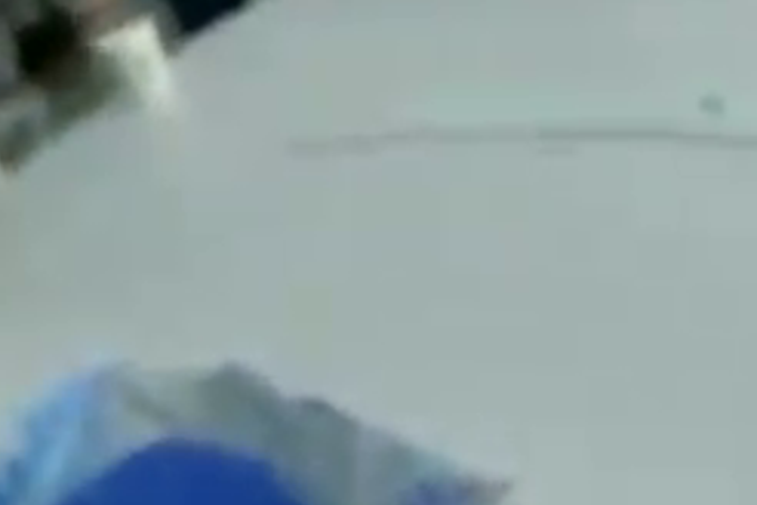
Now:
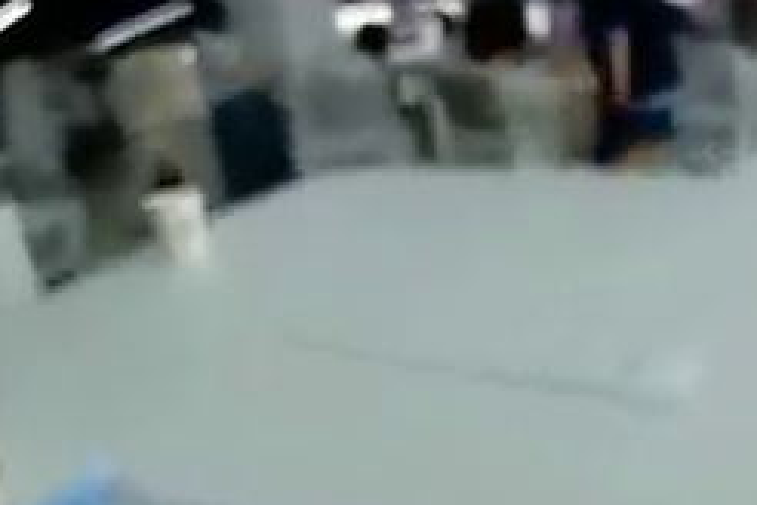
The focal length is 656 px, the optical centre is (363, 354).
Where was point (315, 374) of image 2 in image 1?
[325, 175]
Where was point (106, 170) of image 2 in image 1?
[65, 62]
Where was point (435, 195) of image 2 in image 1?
out of view
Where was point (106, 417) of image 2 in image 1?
[82, 286]
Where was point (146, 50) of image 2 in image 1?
out of view
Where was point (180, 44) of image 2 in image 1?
out of view
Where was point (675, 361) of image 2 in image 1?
out of view
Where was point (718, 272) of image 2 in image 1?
out of view
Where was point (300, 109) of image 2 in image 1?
out of view
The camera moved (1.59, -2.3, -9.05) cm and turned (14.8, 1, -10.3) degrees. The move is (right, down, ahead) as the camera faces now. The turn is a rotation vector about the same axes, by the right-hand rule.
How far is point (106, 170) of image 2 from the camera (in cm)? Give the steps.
Match in image 1: (65, 62)
Lens distortion: too large to triangulate
Depth by eye ~ 477.9 cm
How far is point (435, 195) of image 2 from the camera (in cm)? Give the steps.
Match in image 1: out of view, so can't triangulate
Depth by eye ~ 88.6 cm
